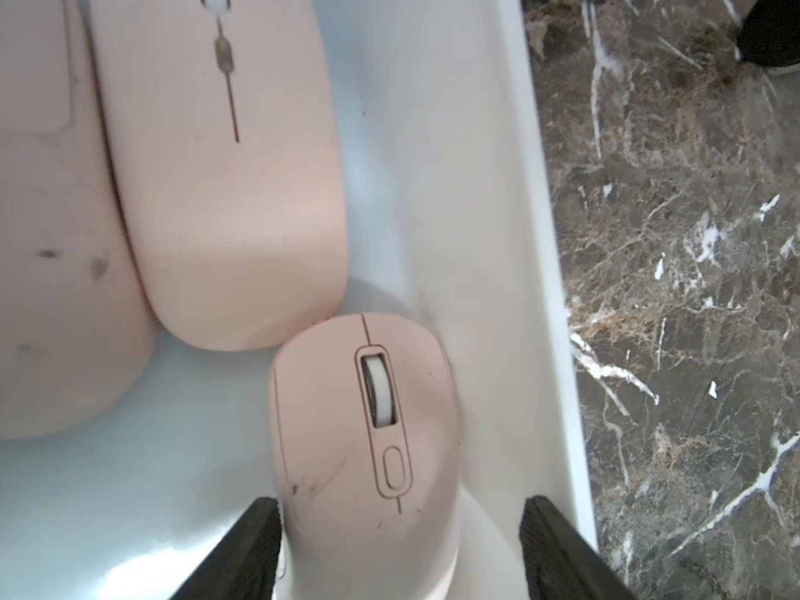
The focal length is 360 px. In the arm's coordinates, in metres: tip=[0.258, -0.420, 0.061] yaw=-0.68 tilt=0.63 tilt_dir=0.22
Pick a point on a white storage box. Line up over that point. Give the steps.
White storage box: at (516, 214)
Going straight down, the gripper lands at: (397, 517)
Offset right in the picture ≈ 0.021 m
Offset up in the picture ≈ 0.071 m
Picture right, in the arm's axes = (cos(yaw), sin(yaw)) = (cos(-0.68), sin(-0.68)) = (0.778, -0.629)
Picture up, in the arm's axes = (-sin(yaw), cos(yaw)) = (0.629, 0.778)
Move = offset right × picture right + offset up × picture up = 0.021 × (0.778, -0.629) + 0.071 × (0.629, 0.778) = (0.061, 0.042) m
Target = tip + move = (0.258, -0.420) + (0.061, 0.042) = (0.319, -0.378) m
Length of the move = √(0.061² + 0.042²) = 0.074 m
Already lined up (within 0.02 m)? 0.074 ≥ 0.02, so no
